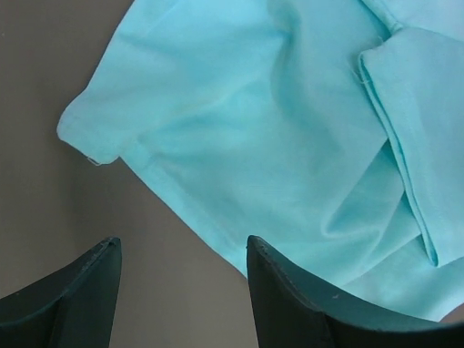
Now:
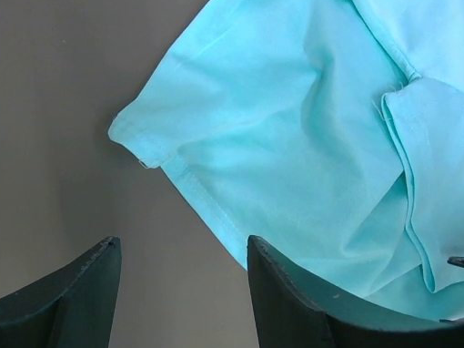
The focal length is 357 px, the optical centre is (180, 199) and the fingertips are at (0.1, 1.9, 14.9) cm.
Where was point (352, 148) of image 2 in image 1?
[328, 119]
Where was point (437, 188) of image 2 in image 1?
[430, 153]
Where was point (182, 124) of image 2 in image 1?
[133, 112]
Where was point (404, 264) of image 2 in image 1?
[399, 240]
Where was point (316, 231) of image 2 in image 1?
[293, 213]
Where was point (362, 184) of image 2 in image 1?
[342, 157]
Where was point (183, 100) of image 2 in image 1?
[134, 85]
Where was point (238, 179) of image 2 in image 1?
[206, 164]
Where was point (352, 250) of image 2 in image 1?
[336, 230]
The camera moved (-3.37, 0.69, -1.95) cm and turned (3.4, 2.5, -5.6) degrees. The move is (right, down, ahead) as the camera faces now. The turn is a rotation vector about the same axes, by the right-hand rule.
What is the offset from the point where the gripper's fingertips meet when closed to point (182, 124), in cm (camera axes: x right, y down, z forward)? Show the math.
Match in image 1: (133, 112)
Lens distortion: small
Without the rotation = (133, 112) rotated by (-3.4, -2.5, 5.6) degrees = (125, 129)
Shift in x = 125 - 182 = -57 px
Pixels from centre = 125 - 180 = -55 px
Depth = (focal length * move right - pixels from centre * move ahead) / shift = (357 * (-3.37) - (-55) * (-1.95)) / (-57) = (-1203.09 - 107.25) / (-57) = -1310.34 / (-57) = 23.0 cm
Right of the camera = (x - centre x) * depth / focal length = (182 - 180) * 23.0 / 357 = 0.1 cm
Down from the camera = (y - centre y) * depth / focal length = (124 - 199) * 23.0 / 357 = -4.8 cm
Offset = (right, down, depth) - fingertips = (0.1, -4.8, 23.0) - (0.1, 1.9, 14.9) = (0.0, -6.7, 8.1) cm
Between the fingers? no
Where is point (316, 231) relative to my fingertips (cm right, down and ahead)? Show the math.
Match in image 1: (293, 213)
Lens distortion: small
Without the rotation = (293, 213) rotated by (-3.4, -2.5, 5.6) degrees = (274, 244)
Shift in x = 274 - 316 = -42 px
Pixels from centre = 274 - 180 = 94 px
Depth = (focal length * move right - pixels from centre * move ahead) / shift = (357 * (-3.37) - 94 * (-1.95)) / (-42) = (-1203.09 - (-183.3)) / (-42) = -1019.79 / (-42) = 24.3 cm
Right of the camera = (x - centre x) * depth / focal length = (316 - 180) * 24.3 / 357 = 9.3 cm
Down from the camera = (y - centre y) * depth / focal length = (231 - 199) * 24.3 / 357 = 2.2 cm
Offset = (right, down, depth) - fingertips = (9.3, 2.2, 24.3) - (0.1, 1.9, 14.9) = (9.2, 0.3, 9.4) cm
Between the fingers? no
